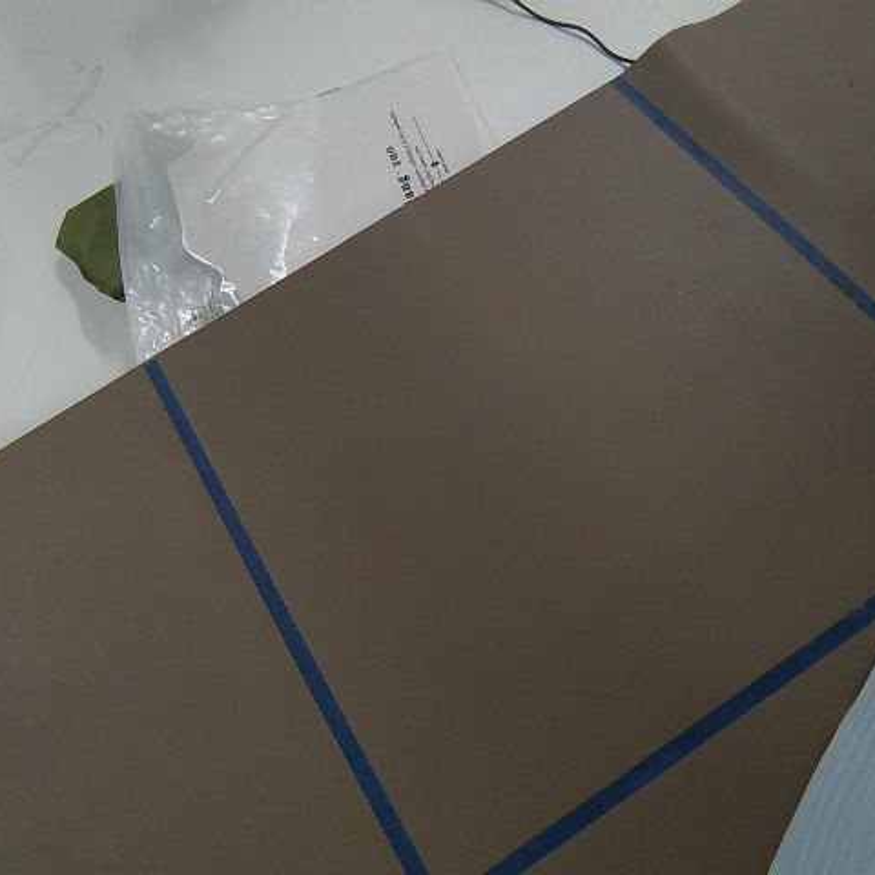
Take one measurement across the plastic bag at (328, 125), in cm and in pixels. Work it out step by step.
Actual span ≈ 35.7 cm
Edge pixels: (120, 249), (445, 57)
Apparent span = √((445 − 120)² + (249 − 57)²) = 377 px
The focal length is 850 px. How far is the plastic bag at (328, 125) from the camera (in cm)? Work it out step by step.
Depth = focal length × actual span ÷ apparent span = 850 × 35.7 ÷ 377 = 80.5 cm
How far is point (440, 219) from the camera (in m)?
0.606
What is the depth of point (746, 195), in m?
0.572
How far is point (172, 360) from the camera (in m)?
0.592
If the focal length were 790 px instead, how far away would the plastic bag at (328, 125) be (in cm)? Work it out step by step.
Depth = focal length × actual span ÷ apparent span = 790 × 35.7 ÷ 377 = 74.8 cm
